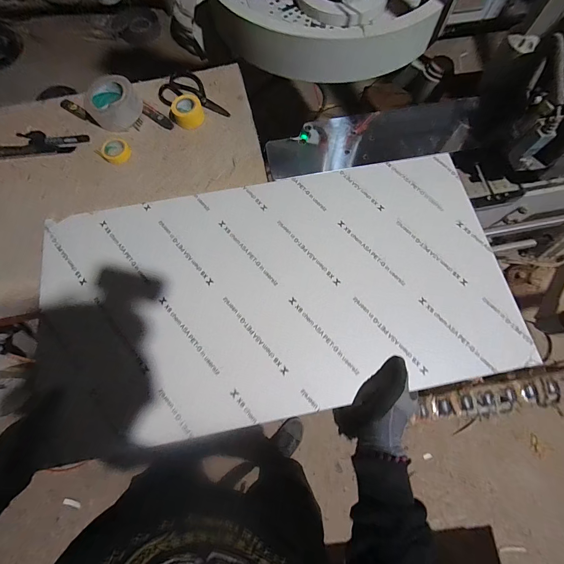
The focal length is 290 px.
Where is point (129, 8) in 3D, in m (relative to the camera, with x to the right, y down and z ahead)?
(-1.063, -1.902, 2.047)

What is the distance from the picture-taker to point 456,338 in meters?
0.51

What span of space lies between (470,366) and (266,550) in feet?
1.34

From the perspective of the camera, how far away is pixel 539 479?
53.00 inches

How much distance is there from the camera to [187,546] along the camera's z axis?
0.29m

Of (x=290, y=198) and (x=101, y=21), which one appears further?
(x=101, y=21)

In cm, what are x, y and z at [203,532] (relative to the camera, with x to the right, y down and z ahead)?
(-8.4, 27.0, 31.7)

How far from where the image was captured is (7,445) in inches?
16.37

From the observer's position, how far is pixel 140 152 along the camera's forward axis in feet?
2.18

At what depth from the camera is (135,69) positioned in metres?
2.09

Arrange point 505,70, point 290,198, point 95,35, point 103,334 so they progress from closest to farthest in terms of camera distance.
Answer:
point 103,334, point 290,198, point 505,70, point 95,35

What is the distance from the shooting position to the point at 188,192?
24.46 inches

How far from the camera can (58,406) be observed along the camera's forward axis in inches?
18.12

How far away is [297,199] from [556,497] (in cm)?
181.0

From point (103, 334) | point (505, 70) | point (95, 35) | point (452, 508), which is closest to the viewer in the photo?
point (103, 334)

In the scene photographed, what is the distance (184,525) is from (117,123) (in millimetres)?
774

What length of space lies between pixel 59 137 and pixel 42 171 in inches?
3.57

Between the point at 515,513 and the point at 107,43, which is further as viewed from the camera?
the point at 107,43

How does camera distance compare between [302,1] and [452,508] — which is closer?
[302,1]

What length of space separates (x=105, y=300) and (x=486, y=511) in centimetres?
175.1

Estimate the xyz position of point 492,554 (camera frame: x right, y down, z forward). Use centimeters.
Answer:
(85.3, 110.4, 119.3)

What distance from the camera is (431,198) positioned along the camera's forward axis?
1.960 ft

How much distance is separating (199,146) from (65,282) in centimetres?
39.6
